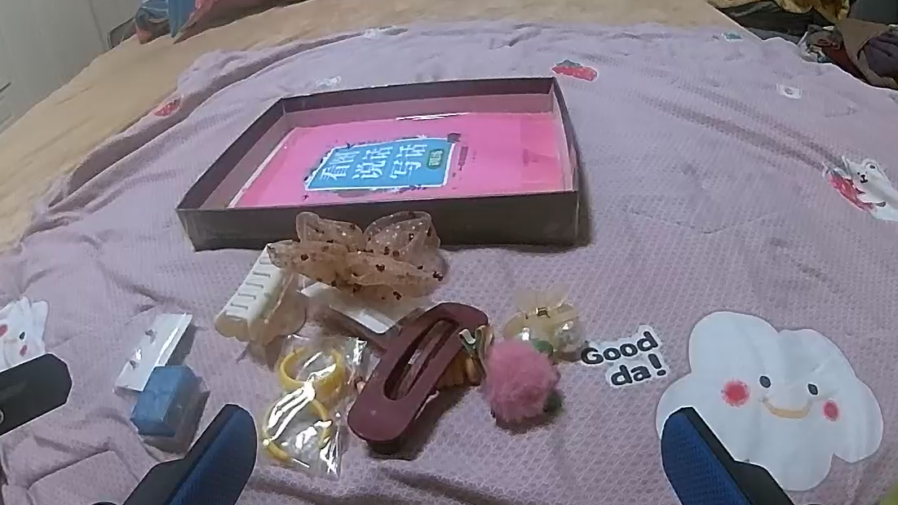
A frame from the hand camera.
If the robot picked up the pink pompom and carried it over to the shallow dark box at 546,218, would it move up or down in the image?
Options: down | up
up
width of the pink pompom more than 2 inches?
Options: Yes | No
No
